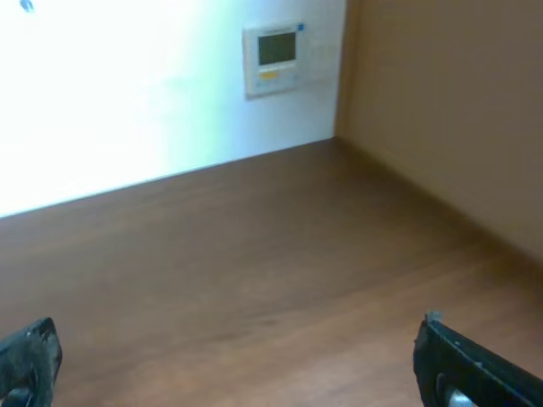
> I want to know how far point (291, 107) is from the camera.
80.8 cm
> The small wall thermostat at (274, 57) closer than 30 cm to the lens? (yes/no)
no
> Depth ordering question: point (7, 140) in front of point (130, 323) relative to the camera? (yes/no)
no
> What's farther from the viewpoint: point (276, 88) or point (356, 371)?
point (276, 88)
